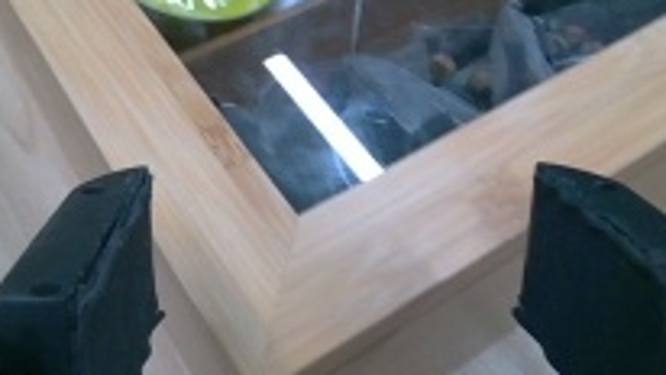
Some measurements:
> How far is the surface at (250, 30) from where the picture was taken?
The depth is 16.6 centimetres.
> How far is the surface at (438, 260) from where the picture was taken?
The depth is 13.0 centimetres.
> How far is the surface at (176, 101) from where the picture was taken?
The depth is 14.4 centimetres.
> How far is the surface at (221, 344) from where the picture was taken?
The depth is 12.0 centimetres.
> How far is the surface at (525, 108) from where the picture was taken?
The depth is 15.0 centimetres.
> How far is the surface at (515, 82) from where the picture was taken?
The depth is 17.8 centimetres.
